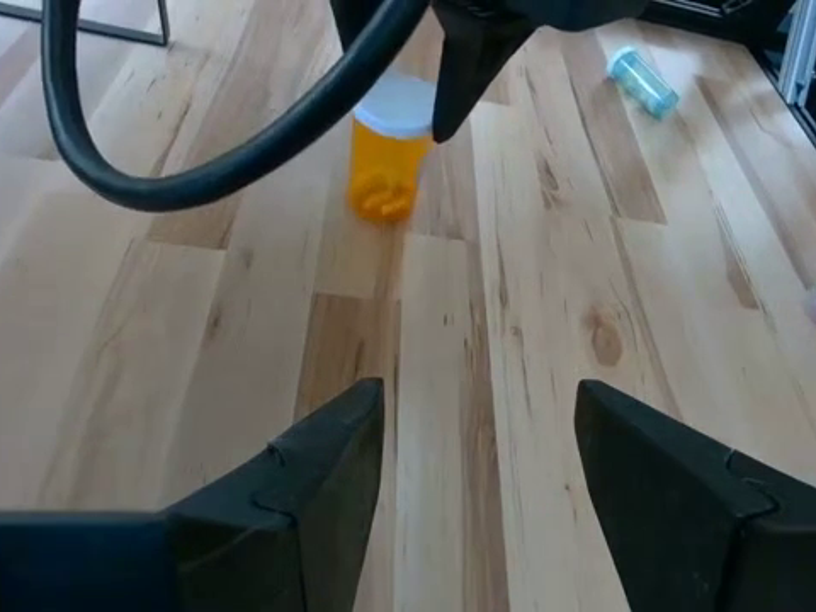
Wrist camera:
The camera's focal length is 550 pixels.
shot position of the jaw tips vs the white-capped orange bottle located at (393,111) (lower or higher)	lower
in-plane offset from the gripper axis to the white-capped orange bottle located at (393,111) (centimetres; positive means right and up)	[-3.3, 5.5]
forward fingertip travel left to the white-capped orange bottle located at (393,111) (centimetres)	17.9
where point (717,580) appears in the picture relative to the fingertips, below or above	below
